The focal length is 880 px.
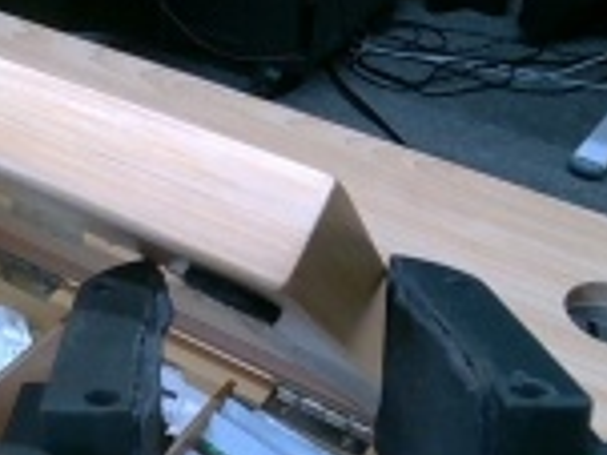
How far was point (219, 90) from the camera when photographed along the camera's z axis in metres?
0.609

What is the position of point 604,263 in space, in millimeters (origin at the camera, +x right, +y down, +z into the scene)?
(161, 20, 495)

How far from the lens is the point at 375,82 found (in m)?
1.948

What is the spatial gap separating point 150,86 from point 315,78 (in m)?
1.343

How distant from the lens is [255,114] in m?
0.587

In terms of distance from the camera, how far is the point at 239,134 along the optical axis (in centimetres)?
56.8

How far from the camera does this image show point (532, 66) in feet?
6.762

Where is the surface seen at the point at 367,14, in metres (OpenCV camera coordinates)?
(0.140, -0.489, 2.068)

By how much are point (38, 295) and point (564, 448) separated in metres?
0.285

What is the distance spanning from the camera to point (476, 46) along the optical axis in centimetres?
213.0

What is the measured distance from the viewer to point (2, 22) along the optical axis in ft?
2.203

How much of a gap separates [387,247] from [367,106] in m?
1.390

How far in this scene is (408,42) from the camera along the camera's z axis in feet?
6.936

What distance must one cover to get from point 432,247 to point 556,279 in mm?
66

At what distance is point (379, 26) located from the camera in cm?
216.2

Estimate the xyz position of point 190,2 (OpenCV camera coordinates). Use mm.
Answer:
(-236, -461, 1797)

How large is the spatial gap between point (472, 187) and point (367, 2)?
1572 mm
